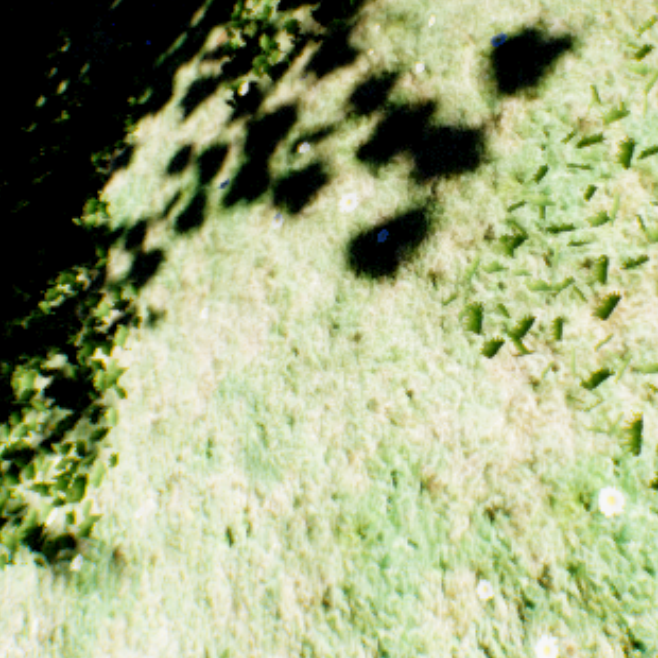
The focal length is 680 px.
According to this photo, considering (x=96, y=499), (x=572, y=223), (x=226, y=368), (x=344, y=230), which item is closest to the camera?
(x=572, y=223)

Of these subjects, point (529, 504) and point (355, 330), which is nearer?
point (529, 504)

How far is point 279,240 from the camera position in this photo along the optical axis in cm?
358

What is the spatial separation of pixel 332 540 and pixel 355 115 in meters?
2.02

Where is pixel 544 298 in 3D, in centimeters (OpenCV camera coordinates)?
(80, -12, 244)

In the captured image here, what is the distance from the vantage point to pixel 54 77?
23.5 ft

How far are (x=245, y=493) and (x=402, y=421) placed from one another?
34.7 inches

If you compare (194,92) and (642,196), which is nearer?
(642,196)

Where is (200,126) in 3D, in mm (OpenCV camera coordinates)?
(-843, -1378, 4571)

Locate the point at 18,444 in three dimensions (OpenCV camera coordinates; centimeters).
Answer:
(-194, 68, 491)

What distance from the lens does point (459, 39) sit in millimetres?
3073

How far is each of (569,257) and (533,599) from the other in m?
1.13

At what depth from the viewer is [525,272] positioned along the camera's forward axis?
2.50 metres

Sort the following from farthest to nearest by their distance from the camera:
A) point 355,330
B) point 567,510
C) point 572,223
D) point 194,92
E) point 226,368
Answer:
point 194,92 > point 226,368 > point 355,330 > point 572,223 > point 567,510

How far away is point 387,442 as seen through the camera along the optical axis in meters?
2.74

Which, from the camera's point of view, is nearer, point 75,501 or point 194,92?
point 75,501

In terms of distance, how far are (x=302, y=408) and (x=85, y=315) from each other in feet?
7.79

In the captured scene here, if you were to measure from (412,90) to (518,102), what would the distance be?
0.66 m

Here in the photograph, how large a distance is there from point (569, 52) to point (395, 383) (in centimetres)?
157

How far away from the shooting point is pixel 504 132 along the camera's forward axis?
277cm

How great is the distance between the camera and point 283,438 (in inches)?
124

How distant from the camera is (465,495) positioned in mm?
2456

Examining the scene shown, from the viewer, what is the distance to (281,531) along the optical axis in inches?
118
